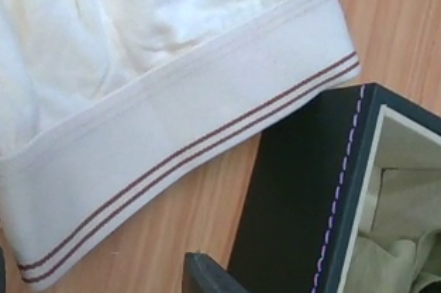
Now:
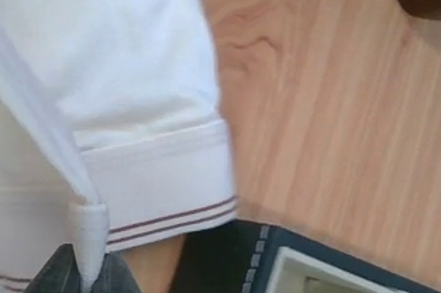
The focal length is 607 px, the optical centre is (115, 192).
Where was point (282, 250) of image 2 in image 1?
[382, 108]
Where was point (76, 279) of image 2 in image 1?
on the gripper
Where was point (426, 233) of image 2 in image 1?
out of view
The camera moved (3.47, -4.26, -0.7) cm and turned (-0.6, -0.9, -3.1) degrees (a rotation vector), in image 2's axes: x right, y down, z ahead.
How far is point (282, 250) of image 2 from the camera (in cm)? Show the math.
Same point in image 1: (382, 108)
Lens distortion: small
Without the rotation = (382, 108) rotated by (0.6, 0.9, 3.1) degrees = (398, 116)
Disparity in y = 116 - 250 = -134 px
Pixels from centre = 116 - 192 = -76 px
Depth = (focal length * move down - pixels from centre * move ahead) / disparity = (607 * (-4.26) - (-76) * (-0.7)) / (-134) = (-2585.82 - 53.2) / (-134) = -2639.02 / (-134) = 19.7 cm
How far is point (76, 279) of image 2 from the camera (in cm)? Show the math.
Same point in image 1: it moves with the camera, so can't triangulate
Depth by eye ≈ 12.4 cm
